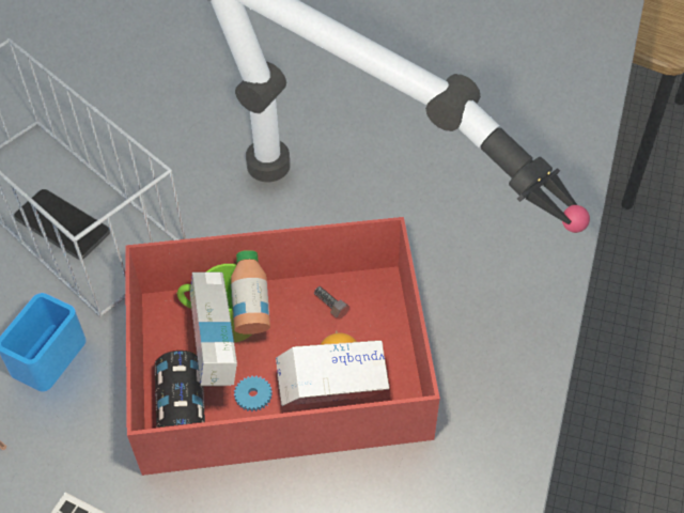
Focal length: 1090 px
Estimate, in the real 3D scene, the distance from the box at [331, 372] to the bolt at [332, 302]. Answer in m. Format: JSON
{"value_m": 0.2}
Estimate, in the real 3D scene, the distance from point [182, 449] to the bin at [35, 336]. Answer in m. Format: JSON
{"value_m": 0.3}
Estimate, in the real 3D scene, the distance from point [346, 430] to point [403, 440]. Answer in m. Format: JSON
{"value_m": 0.1}
